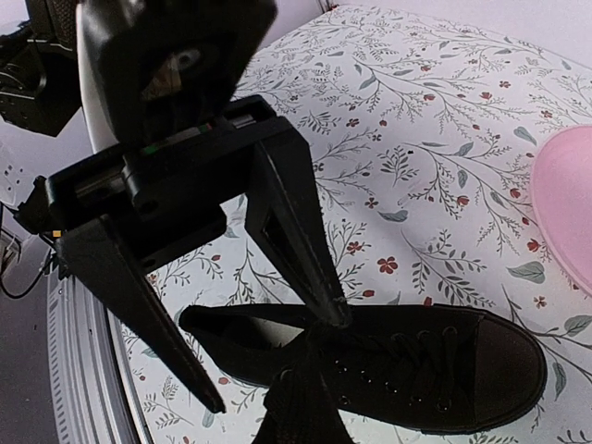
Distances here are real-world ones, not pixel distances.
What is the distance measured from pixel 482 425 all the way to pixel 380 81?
1.362 ft

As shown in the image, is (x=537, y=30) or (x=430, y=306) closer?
(x=430, y=306)

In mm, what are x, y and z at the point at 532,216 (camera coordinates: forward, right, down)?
(224, 206, -3)

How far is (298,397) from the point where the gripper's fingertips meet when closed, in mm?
21

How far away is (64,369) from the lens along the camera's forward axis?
0.318 m

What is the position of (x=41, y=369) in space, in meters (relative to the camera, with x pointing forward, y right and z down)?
(0.334, -0.392, 0.228)

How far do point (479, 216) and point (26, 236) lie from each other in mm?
953

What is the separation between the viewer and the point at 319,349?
0.189 metres

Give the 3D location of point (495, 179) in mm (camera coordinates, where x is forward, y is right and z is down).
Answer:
(258, 188, -39)

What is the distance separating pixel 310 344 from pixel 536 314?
0.565ft

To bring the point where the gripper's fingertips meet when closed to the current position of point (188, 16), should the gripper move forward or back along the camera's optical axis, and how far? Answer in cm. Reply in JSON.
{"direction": "back", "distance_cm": 4.6}

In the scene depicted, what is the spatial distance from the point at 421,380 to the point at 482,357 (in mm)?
39

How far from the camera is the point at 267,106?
0.132 m

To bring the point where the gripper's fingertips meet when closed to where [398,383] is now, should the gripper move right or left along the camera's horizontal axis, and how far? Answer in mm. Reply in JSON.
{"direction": "right", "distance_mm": 59}

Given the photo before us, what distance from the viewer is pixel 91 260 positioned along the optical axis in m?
0.085

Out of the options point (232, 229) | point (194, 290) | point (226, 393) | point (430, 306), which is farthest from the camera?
point (232, 229)

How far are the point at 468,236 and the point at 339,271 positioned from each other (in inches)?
4.57

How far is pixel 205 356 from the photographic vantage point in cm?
26.7

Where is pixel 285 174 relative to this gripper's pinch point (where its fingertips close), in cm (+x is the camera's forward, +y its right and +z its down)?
(2.5, -0.6, -7.0)

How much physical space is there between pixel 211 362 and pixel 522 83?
48.2 cm

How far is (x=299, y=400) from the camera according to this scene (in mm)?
73

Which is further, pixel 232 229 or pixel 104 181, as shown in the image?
pixel 232 229

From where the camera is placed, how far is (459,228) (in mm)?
248

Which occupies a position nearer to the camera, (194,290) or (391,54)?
(194,290)

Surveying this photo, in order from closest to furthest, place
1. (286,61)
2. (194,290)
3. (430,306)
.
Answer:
(430,306) < (194,290) < (286,61)

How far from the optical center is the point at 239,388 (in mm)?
239

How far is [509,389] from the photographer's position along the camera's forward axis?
0.445 feet
